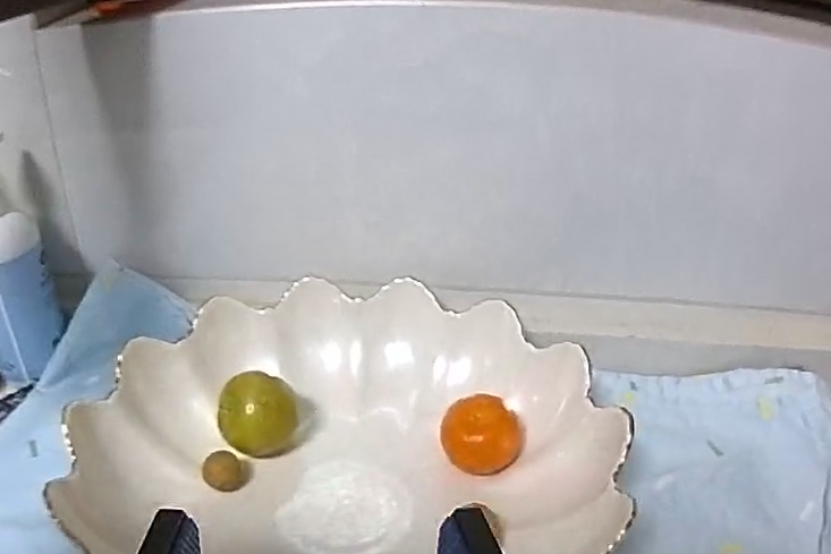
Swinging the camera left or right: which one points it more away from the yellowish speckled fruit located at (x=254, y=405)?
right
Is the yellowish speckled fruit located at (x=254, y=405) neither right of the centre nor in the exact middle of the photo?
yes
